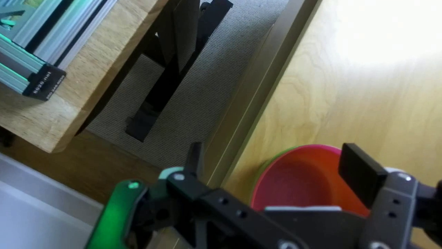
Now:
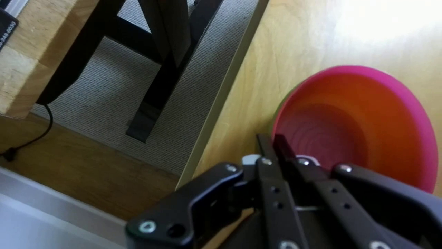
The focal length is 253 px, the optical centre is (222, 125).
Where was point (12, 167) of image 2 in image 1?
[8, 152]
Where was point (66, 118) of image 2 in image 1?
hidden
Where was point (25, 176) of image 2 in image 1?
[21, 162]
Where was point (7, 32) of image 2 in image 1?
[57, 84]
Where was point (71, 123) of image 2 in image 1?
hidden
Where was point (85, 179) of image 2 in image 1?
[80, 170]
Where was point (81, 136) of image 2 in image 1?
hidden
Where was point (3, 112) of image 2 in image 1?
[49, 151]
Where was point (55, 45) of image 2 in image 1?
[95, 94]
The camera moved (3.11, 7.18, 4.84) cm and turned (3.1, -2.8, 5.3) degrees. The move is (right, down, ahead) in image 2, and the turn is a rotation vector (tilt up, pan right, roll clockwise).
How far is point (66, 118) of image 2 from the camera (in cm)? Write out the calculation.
Same point in image 1: hidden, so can't triangulate
Depth ≈ 95.5 cm
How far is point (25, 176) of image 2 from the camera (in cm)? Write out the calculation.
Same point in image 1: (21, 162)
Lens distortion: small
Corrected for the turn = (21, 162) rotated by (-3.1, 2.8, -5.3) degrees = (43, 192)
Shift in x = 43 - 25 = 18 px
Pixels from centre = 43 - 222 = -179 px
Depth = (focal length * move right - pixels from centre * move ahead) / shift = (253 * 3.11 - (-179) * 4.84) / 18 = (786.83 - (-866.36)) / 18 = 1653.19 / 18 = 91.8 cm
